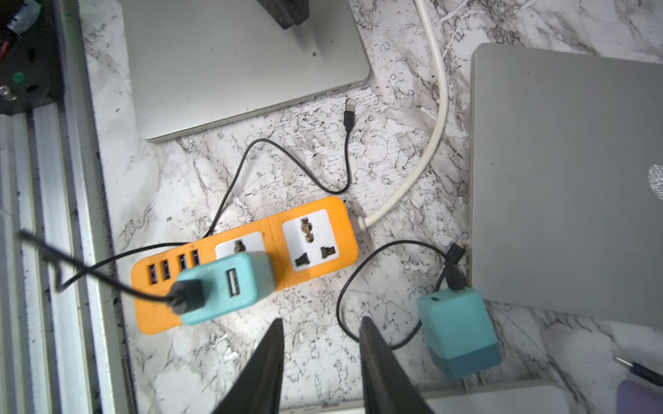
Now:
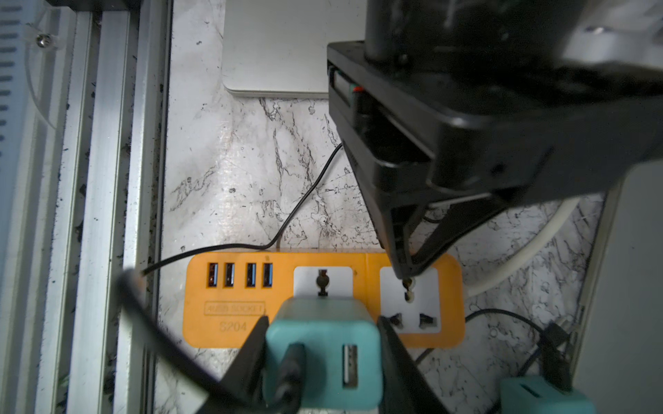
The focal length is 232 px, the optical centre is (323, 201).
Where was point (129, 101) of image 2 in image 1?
[69, 174]
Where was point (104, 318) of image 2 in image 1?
[82, 357]
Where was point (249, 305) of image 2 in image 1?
hidden
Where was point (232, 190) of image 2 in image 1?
[169, 219]
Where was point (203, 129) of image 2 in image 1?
[135, 177]
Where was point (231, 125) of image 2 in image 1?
[157, 167]
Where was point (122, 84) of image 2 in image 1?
[60, 162]
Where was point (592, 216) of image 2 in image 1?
[463, 149]
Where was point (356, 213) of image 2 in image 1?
[274, 206]
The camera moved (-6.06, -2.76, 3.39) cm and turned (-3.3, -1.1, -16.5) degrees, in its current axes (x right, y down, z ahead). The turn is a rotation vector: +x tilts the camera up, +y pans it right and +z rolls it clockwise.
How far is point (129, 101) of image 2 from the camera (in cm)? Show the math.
Match in image 1: (69, 174)
Lens distortion: small, but non-square pixels can throw off triangulation
Estimated depth ≈ 18.1 cm
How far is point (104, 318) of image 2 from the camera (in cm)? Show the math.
Match in image 1: (82, 357)
Lens distortion: small, but non-square pixels can throw off triangulation
Estimated depth ≈ 15.7 cm
